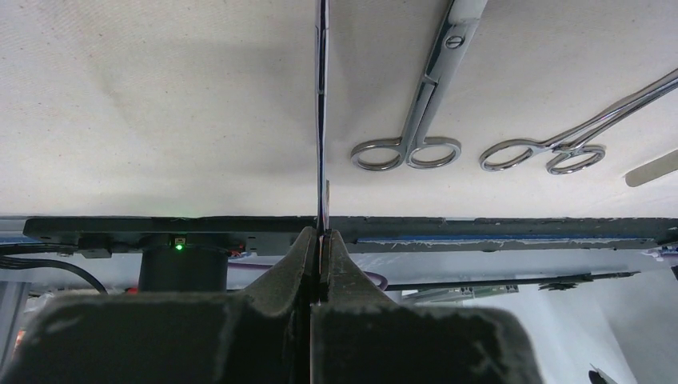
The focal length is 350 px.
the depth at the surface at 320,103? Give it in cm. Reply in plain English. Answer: Roughly 12.5 cm.
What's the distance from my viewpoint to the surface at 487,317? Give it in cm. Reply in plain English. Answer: Approximately 3.3 cm.
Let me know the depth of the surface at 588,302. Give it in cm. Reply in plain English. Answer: Roughly 107.9 cm.
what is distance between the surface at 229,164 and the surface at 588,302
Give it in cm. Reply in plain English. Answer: I get 129.1 cm.
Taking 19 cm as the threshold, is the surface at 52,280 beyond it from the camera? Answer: Yes
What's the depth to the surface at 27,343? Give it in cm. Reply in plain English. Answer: About 3.1 cm from the camera.
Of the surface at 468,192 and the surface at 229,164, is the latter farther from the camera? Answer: No
